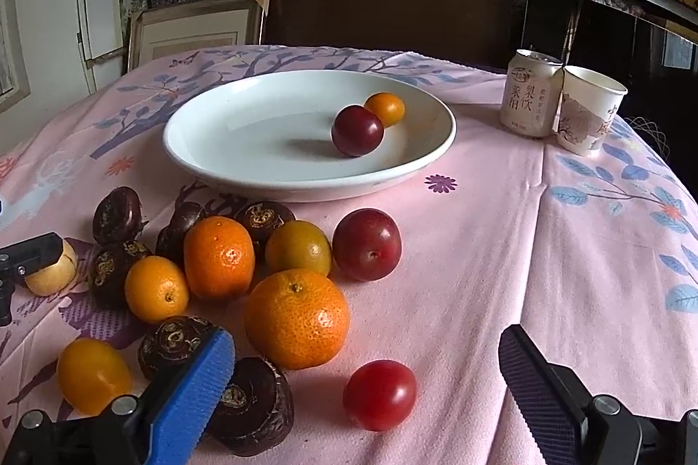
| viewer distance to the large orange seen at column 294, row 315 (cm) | 14.2 |
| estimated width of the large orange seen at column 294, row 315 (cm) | 4.6 |
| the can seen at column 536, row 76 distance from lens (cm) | 32.9 |
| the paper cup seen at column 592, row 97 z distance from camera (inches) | 11.7 |
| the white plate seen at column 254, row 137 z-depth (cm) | 32.6 |
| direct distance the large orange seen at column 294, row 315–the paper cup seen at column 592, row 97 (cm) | 33.8 |
